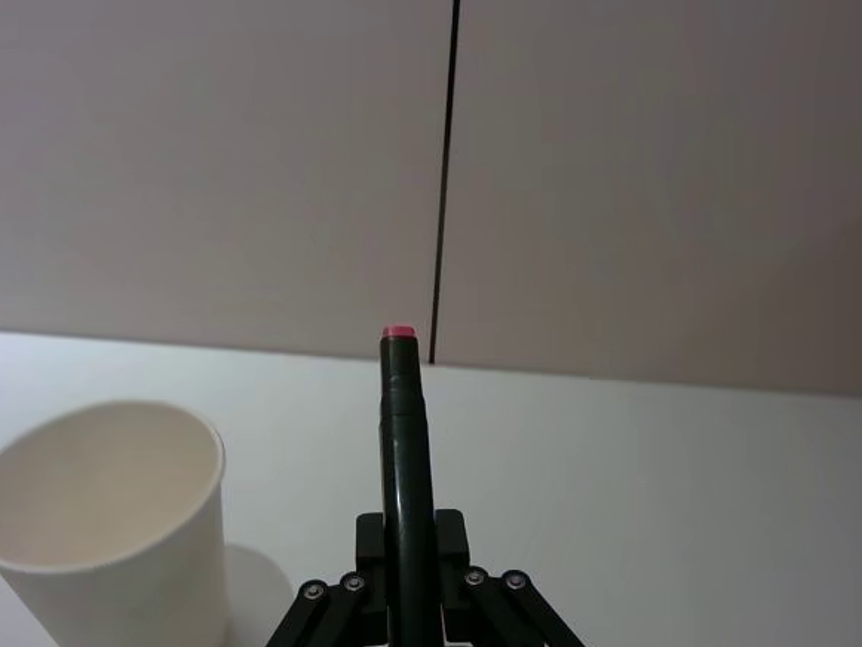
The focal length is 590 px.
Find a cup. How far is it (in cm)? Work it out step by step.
Position in the image: (94, 512)
Edge pixels: (36, 429), (223, 634)
Size in pixels = √((223 - 36)² + (634 - 429)²) = 277 px
Physical size ≈ 12.1 cm
Depth = focal length · physical size / size in pixels = 590 · 12.1 / 277 = 25.8 cm
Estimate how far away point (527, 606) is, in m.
0.138
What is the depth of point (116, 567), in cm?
18.5
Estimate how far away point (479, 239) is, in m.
0.409
